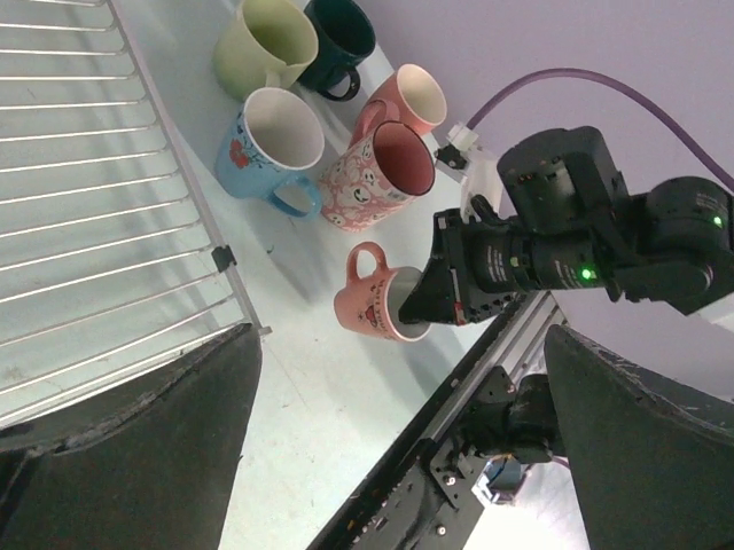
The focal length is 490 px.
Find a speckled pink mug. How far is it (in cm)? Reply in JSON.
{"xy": [377, 178], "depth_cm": 50.2}
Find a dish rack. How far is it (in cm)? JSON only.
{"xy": [80, 281], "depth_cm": 39.4}
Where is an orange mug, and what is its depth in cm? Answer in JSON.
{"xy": [368, 303], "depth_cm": 46.3}
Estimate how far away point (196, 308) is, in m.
0.45
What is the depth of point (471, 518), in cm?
58.7
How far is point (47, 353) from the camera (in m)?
0.37
